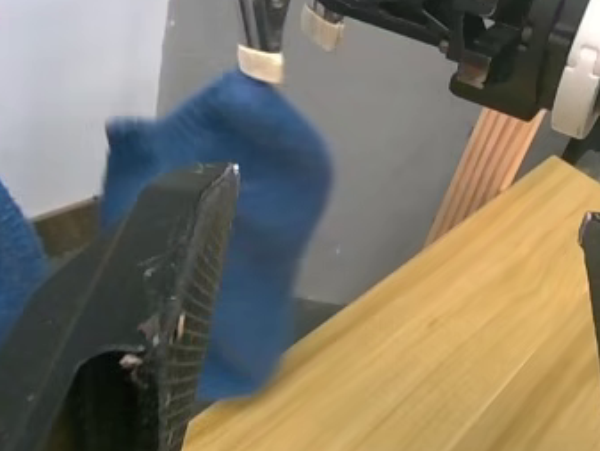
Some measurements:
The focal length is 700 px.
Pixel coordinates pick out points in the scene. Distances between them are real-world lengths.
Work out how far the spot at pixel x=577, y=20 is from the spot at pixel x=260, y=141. Just about 10.2 cm.
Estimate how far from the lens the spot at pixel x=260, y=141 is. The spot at pixel x=260, y=141 sits about 22.4 cm away.
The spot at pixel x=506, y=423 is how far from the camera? Close to 38.5 cm.
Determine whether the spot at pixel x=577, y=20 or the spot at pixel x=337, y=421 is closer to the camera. The spot at pixel x=577, y=20 is nearer the lens.
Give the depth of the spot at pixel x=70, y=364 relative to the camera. The depth is 6.2 cm.
